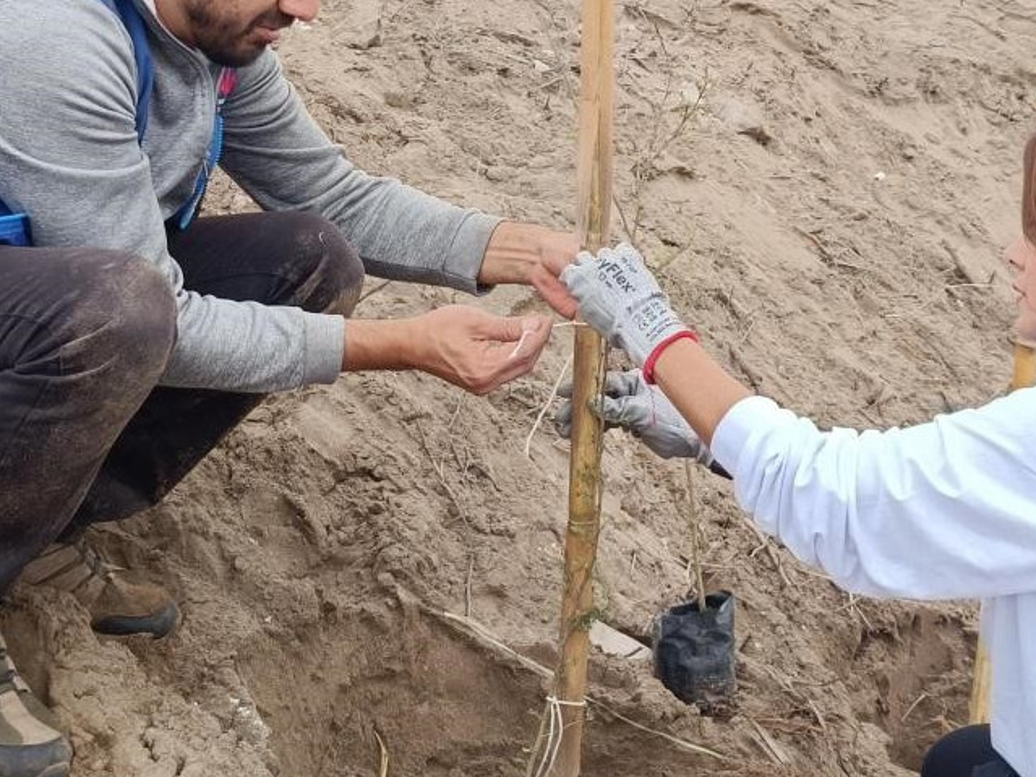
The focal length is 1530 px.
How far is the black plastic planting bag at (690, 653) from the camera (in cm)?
270.5
